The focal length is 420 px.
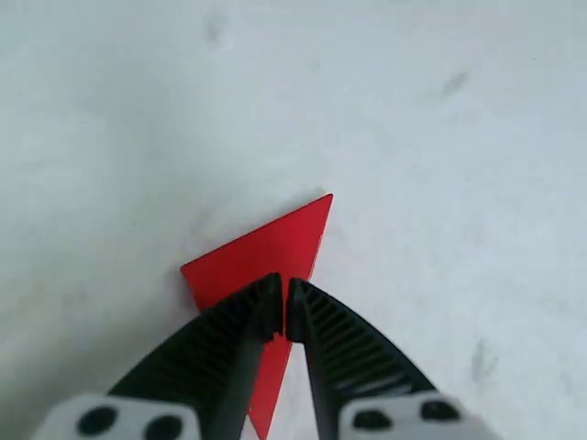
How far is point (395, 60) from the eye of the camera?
0.216 metres

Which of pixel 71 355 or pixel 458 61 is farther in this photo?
pixel 458 61

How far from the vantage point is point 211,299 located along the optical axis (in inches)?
6.42

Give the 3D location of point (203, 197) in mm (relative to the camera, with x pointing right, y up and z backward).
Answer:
(-37, 7, -182)

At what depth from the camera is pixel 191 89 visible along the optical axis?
20.2cm

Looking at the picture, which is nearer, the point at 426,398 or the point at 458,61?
the point at 426,398

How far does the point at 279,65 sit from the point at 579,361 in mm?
190

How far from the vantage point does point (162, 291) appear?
0.548 ft

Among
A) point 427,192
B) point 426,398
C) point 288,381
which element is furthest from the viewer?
point 427,192

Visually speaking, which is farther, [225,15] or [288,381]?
[225,15]

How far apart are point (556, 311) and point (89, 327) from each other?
0.194 m

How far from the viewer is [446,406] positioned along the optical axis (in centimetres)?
7.7

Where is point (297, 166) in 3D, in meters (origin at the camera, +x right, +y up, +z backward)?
(0.004, 0.022, -0.192)

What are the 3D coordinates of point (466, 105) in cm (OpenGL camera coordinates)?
(9.0, 5.4, -21.1)

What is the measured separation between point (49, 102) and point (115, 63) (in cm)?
3.6

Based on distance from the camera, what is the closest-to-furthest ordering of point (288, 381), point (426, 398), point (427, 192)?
point (426, 398)
point (288, 381)
point (427, 192)

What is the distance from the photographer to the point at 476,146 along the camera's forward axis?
0.670 ft

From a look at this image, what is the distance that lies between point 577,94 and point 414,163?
0.101m

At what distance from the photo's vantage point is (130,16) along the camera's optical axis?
0.217 m

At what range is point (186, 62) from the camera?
20.8cm

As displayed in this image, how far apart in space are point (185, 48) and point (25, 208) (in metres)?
0.107

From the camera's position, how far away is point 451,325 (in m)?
0.175

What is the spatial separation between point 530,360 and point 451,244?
0.057 metres
